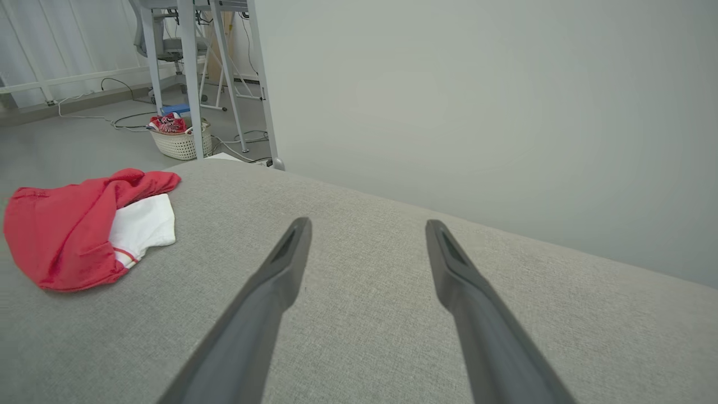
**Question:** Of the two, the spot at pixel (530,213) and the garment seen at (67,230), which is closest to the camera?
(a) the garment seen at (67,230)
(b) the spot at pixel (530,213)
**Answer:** a

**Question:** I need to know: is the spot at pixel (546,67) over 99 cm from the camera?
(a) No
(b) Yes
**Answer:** a

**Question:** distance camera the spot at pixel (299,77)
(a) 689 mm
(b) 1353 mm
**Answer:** a

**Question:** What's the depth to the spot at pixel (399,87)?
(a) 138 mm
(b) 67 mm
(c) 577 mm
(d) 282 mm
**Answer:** c

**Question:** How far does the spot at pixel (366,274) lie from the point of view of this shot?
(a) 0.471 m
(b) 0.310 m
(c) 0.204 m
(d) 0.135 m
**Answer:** b

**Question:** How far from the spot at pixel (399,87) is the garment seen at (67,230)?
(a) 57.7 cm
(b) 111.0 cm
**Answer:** a

